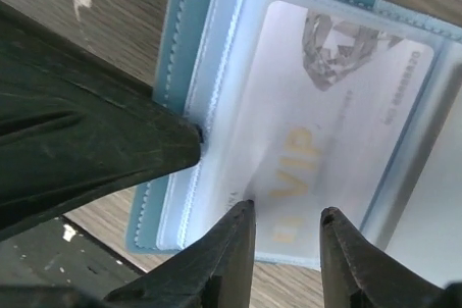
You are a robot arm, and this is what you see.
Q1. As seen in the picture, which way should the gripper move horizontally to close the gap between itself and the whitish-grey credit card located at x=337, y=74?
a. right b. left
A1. a

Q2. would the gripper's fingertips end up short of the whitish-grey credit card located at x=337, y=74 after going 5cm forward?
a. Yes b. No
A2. b

